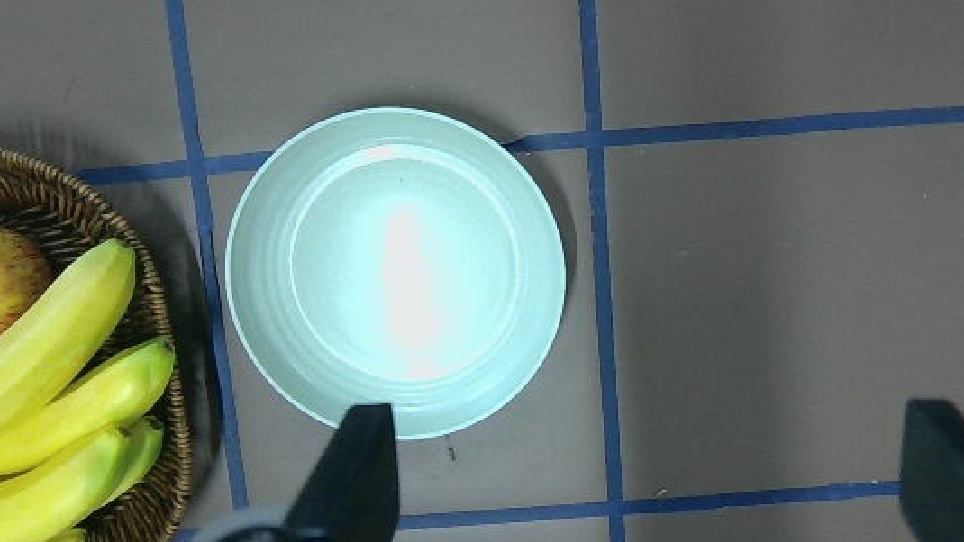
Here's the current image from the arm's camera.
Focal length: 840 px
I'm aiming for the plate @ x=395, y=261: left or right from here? left
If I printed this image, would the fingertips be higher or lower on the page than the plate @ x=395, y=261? lower
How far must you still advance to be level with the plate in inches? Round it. 13 inches
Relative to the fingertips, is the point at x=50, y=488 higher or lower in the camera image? lower
